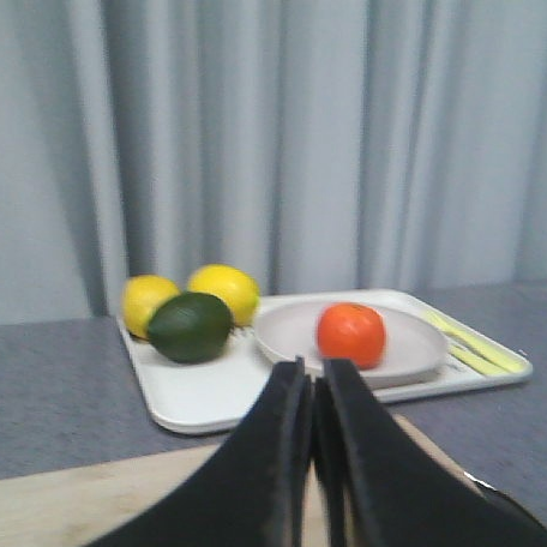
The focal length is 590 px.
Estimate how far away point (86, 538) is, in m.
0.321
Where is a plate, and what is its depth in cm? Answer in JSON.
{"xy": [283, 326], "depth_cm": 68.7}
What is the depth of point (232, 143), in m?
0.717
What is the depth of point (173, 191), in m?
0.699
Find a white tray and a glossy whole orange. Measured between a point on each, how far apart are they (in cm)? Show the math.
White tray: at (200, 398), depth ≈ 50.7 cm
Glossy whole orange: at (350, 329), depth ≈ 55.3 cm
Gap in the image plane ≈ 14.3 cm
Depth gap = 55.3 − 50.7 = 4.6 cm
Total distance = √(gap in the image plane² + depth gap²) = √(14.3² + 4.6²) = 15.0 cm
